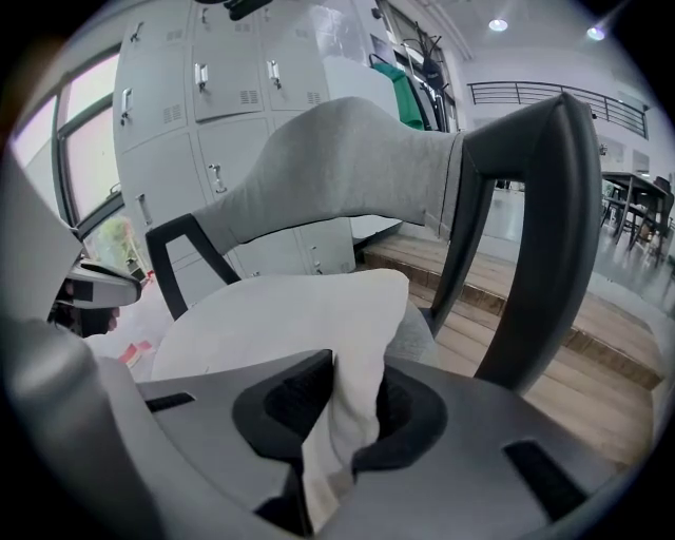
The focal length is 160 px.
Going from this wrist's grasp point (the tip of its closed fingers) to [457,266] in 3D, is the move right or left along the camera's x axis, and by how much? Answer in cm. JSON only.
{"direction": "right", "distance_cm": 12.8}

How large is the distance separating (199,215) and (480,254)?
1141 millimetres

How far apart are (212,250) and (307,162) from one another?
296 mm

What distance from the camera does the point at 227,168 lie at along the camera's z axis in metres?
0.446

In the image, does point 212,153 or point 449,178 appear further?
point 212,153

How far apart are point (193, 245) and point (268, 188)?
0.216 m

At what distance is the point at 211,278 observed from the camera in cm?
53.0

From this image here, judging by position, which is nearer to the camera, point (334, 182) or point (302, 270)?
point (334, 182)

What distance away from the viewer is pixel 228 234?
0.329 metres

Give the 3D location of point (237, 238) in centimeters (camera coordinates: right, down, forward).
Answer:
(-25.4, -8.2, 35.0)

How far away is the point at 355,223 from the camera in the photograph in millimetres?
895

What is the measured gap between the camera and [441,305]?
191mm

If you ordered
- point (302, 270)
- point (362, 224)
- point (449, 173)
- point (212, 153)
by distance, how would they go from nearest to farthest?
point (449, 173) < point (212, 153) < point (302, 270) < point (362, 224)

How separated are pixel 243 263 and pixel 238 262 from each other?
0.059 feet

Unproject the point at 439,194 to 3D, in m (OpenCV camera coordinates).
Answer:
(0.106, -0.084, 0.147)

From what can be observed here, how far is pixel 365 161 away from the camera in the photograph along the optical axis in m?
0.252

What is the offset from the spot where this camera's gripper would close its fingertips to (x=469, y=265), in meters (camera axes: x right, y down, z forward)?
(0.137, -0.060, 0.030)

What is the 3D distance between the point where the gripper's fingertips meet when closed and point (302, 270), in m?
0.712

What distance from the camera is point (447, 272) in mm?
167

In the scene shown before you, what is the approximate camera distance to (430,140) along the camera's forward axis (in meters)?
0.137

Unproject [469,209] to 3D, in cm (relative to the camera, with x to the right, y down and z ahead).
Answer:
(11.0, -5.4, 11.0)

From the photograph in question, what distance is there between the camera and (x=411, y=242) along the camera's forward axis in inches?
37.65

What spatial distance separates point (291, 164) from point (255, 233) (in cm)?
19.0

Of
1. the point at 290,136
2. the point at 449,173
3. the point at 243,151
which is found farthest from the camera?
the point at 243,151

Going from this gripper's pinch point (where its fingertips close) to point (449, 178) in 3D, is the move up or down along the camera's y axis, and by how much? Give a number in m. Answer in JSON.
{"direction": "up", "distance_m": 0.142}

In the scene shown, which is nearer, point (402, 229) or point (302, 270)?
point (302, 270)

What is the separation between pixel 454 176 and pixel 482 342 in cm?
61.0
